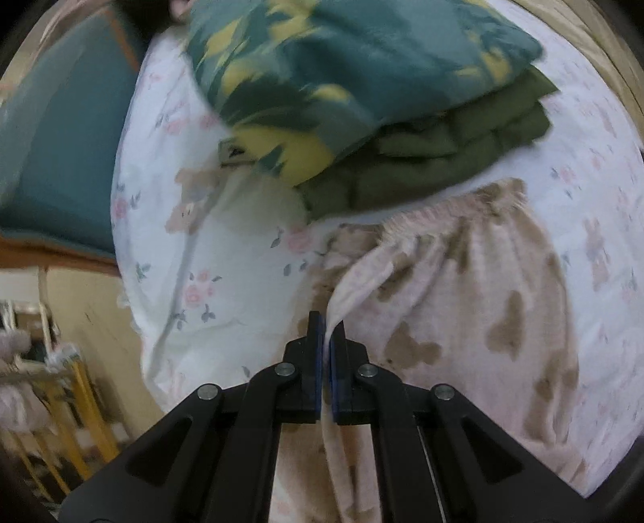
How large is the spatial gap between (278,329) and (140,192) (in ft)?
0.54

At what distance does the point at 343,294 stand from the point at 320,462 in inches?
4.02

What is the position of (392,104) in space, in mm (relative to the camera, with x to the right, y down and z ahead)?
(31, -70, 93)

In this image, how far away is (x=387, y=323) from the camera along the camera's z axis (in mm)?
119

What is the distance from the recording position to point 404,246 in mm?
122

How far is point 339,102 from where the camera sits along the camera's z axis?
87mm

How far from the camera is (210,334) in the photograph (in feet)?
0.46

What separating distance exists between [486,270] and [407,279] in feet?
0.17

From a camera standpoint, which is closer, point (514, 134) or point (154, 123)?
point (514, 134)

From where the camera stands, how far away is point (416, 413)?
60 mm

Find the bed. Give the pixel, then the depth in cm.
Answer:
(224, 241), 15.9 cm

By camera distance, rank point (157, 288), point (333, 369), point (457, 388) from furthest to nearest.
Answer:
point (157, 288), point (457, 388), point (333, 369)

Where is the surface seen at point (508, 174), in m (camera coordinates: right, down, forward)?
(0.128, -0.059, 0.129)

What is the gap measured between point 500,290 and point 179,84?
324 mm

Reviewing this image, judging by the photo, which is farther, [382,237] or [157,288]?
[157,288]

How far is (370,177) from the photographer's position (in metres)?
0.14

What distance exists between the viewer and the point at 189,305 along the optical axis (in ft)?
0.50

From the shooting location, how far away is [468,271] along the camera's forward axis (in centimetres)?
12.1
